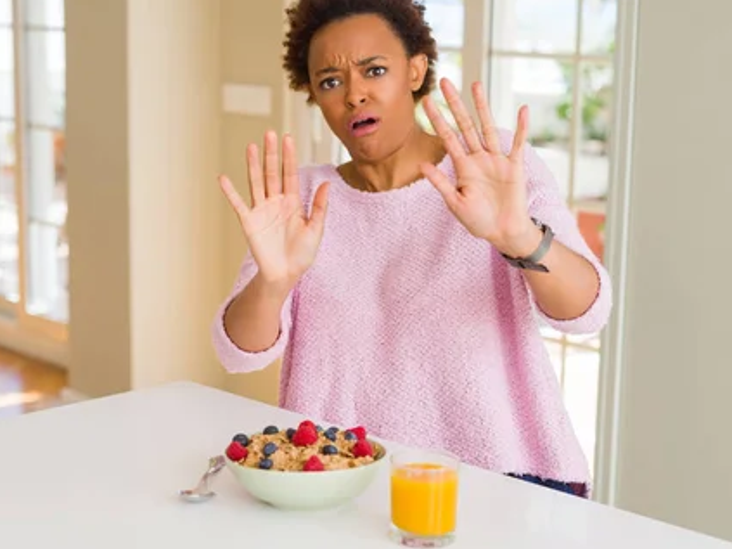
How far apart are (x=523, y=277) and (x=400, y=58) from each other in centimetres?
42

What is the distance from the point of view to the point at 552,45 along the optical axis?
344cm

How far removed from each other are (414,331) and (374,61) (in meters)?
0.44

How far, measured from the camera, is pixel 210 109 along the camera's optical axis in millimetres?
4480

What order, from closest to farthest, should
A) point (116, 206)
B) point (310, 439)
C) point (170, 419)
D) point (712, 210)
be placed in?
1. point (310, 439)
2. point (170, 419)
3. point (712, 210)
4. point (116, 206)

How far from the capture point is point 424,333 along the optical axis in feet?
6.84

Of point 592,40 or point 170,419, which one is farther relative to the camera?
point 592,40

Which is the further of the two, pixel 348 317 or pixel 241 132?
pixel 241 132

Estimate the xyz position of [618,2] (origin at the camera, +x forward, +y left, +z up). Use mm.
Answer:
(3118, -586, 631)

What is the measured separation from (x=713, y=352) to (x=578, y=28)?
2.91 feet

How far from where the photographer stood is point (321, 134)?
13.6 ft

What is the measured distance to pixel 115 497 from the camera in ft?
5.14

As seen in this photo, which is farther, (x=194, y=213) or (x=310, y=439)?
(x=194, y=213)

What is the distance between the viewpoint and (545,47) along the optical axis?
3457 millimetres

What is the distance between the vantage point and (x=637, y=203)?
3146 mm

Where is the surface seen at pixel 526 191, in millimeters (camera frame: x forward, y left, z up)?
(2008, -241, 125)

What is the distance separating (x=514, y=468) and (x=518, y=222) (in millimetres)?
448

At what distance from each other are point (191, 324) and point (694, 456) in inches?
78.0

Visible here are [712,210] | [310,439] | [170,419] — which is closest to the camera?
[310,439]

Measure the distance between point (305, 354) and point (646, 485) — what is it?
137 centimetres

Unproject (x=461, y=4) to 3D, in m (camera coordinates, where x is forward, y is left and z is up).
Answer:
(3.69, -0.26, 0.74)

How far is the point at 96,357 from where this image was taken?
458 centimetres

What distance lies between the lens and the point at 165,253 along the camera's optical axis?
4425 millimetres
